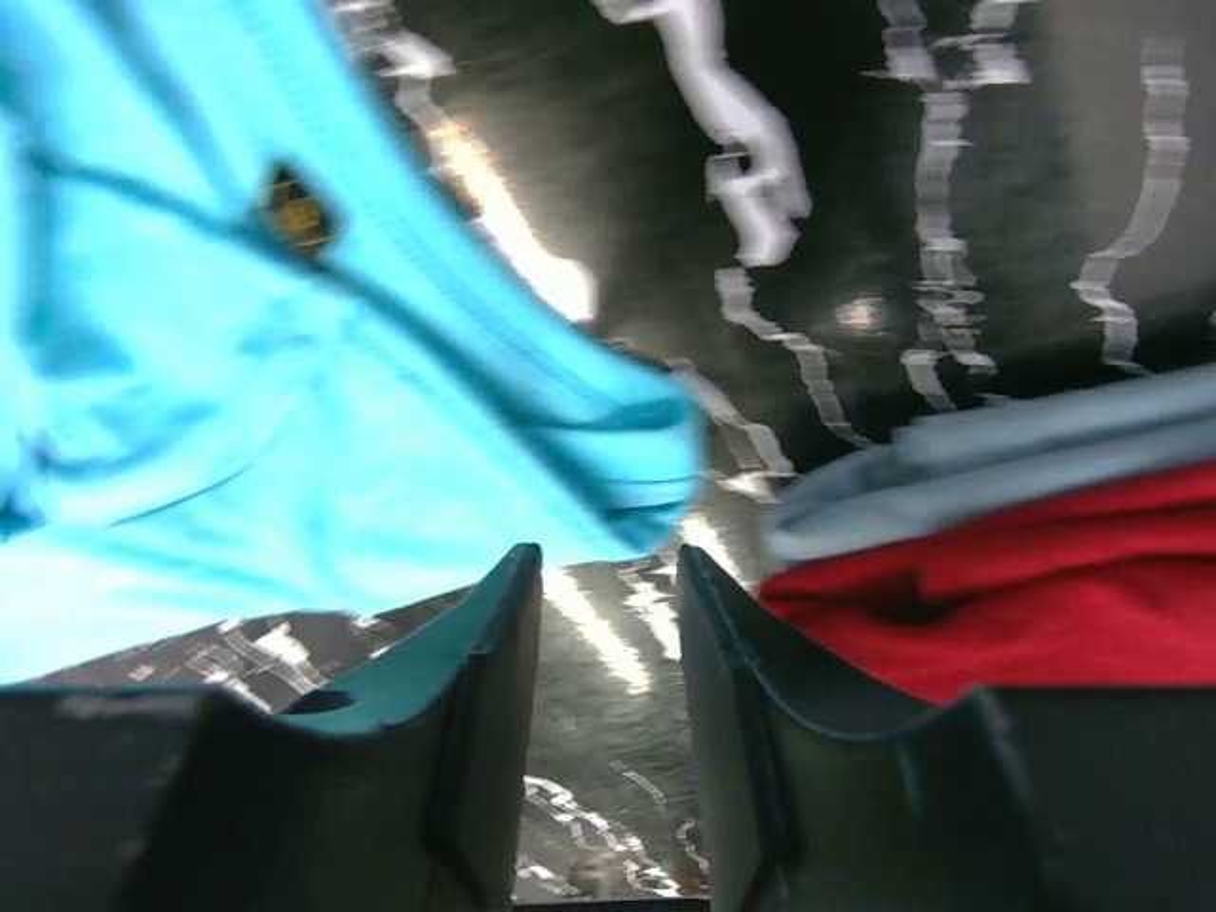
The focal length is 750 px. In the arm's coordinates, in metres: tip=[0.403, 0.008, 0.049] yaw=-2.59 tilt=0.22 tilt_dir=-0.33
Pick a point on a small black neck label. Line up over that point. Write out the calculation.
Small black neck label: at (301, 219)
Spot straight below the gripper: (628, 452)
Error right in the image ≈ -0.066 m
Error up in the image ≈ 0.053 m
Image right, in the arm's axes = (cos(yaw), sin(yaw)) = (cos(-2.59), sin(-2.59)) = (-0.852, -0.524)
Image up, in the arm's axes = (-sin(yaw), cos(yaw)) = (0.524, -0.852)
Move = error right * image right + error up * image up = -0.066 * (-0.852, -0.524) + 0.053 * (0.524, -0.852) = (0.084, -0.011) m
Goal = tip + move = (0.403, 0.008) + (0.084, -0.011) = (0.487, -0.003) m
Distance to move = sqrt(0.084^2 + (-0.011)^2) = 0.085 m
Lined up before moving (within 0.02 m)? 0.085 >= 0.02, so no
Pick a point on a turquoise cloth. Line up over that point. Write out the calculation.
Turquoise cloth: at (247, 432)
Spot straight below the gripper: (628, 452)
Error right in the image ≈ -0.094 m
Error up in the image ≈ 0.000 m
Image right, in the arm's axes = (cos(yaw), sin(yaw)) = (cos(-2.59), sin(-2.59)) = (-0.852, -0.524)
Image up, in the arm's axes = (-sin(yaw), cos(yaw)) = (0.524, -0.852)
Move = error right * image right + error up * image up = -0.094 * (-0.852, -0.524) + 0.000 * (0.524, -0.852) = (0.080, 0.049) m
Goal = tip + move = (0.403, 0.008) + (0.080, 0.049) = (0.483, 0.057) m
Distance to move = sqrt(0.080^2 + 0.049^2) = 0.094 m
Lined up before moving (within 0.02 m)? 0.094 >= 0.02, so no
